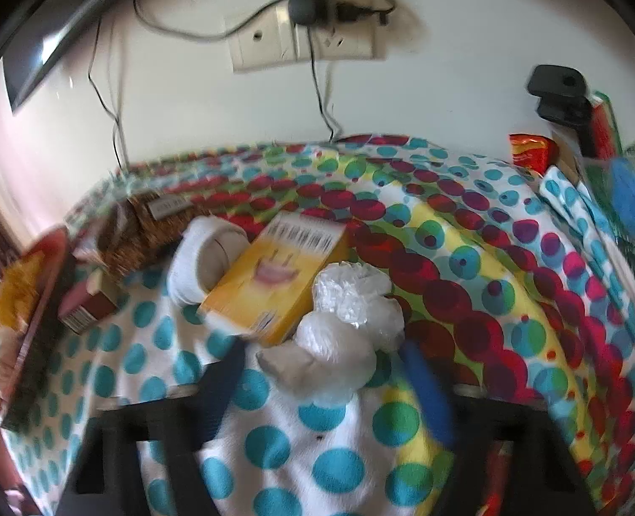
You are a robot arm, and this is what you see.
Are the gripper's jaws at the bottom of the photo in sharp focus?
No, the gripper's jaws look blurry.

Estimate the distance from the camera to the yellow box seen at column 279, row 276.
approximately 14 cm

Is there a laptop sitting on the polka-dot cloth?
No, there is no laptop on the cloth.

I need to know which of the spot at column 360, row 249 and the spot at column 430, row 81 is farther from the camera.
the spot at column 430, row 81

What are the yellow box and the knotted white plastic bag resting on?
A colourful polka-dot cloth

